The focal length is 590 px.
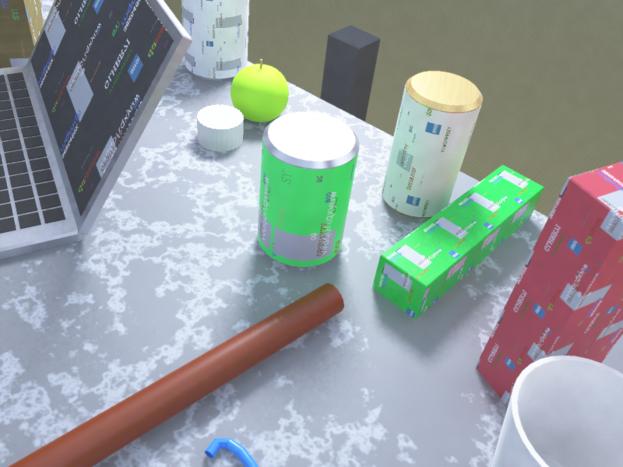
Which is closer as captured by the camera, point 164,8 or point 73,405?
point 73,405

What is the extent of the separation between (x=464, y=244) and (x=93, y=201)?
30.1 cm

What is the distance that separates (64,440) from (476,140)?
2007 millimetres

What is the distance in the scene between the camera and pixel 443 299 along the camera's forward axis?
0.486m

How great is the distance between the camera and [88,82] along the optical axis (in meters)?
0.527

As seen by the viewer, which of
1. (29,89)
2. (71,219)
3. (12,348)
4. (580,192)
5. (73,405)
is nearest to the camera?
(580,192)

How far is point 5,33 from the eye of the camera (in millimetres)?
660

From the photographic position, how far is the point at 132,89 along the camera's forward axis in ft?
1.504

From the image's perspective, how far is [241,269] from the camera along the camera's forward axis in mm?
488

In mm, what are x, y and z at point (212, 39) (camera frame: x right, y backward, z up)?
(-113, -672, 221)

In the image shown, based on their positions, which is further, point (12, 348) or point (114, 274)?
point (114, 274)

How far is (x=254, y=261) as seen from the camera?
0.497 metres

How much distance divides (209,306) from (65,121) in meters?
0.240

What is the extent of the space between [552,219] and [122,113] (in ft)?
1.064

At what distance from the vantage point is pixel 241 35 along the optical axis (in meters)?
0.687

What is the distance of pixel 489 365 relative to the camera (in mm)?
422

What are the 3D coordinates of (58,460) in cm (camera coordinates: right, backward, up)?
(-14.3, -33.2, -12.8)
